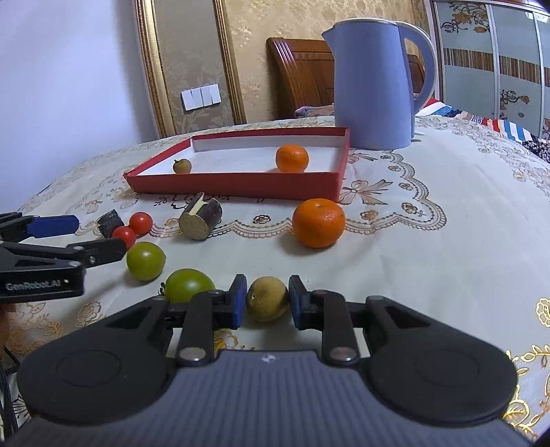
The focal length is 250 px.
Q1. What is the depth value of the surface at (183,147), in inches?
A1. About 19.3 inches.

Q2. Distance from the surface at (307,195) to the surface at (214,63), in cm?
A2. About 103.9 centimetres.

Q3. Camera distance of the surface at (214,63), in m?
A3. About 1.004 metres.

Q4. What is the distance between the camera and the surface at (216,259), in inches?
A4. About 8.5 inches.

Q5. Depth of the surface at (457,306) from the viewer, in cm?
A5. About 13.0 centimetres.

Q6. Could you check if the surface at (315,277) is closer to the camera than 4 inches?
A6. No.

